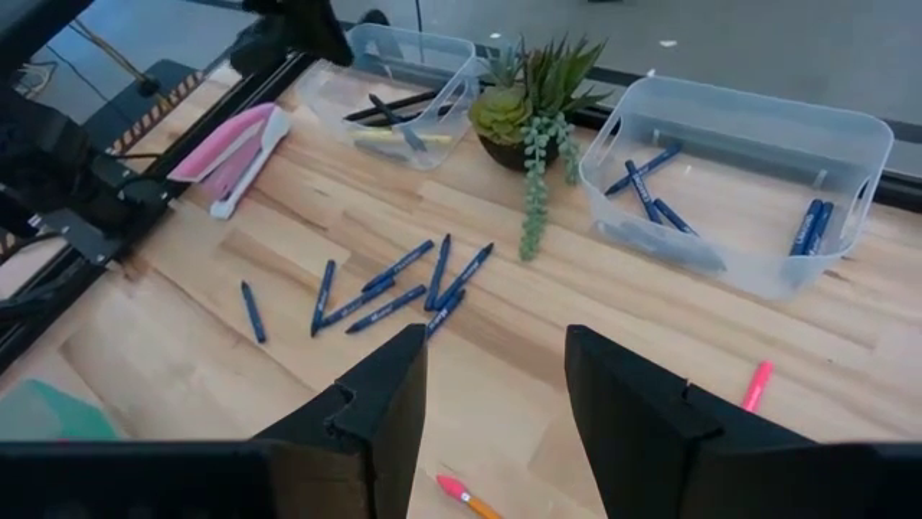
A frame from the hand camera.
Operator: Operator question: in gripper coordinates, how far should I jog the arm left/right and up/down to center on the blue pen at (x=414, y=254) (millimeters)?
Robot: 56 millimeters left; 107 millimeters down
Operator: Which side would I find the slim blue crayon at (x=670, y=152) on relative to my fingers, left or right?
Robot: right
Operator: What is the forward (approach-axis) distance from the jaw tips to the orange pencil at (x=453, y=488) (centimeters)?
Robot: roughly 17.7 centimeters
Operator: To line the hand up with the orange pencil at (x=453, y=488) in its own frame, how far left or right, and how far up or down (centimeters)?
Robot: 1.4 centimeters left; 23.1 centimeters down
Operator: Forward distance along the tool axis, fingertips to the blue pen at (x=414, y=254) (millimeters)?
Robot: roughly 360 millimeters
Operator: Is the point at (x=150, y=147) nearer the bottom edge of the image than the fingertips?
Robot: no
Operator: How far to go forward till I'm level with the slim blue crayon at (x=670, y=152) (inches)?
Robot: roughly 14.9 inches
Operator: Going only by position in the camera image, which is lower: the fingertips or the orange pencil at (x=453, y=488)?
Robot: the orange pencil at (x=453, y=488)
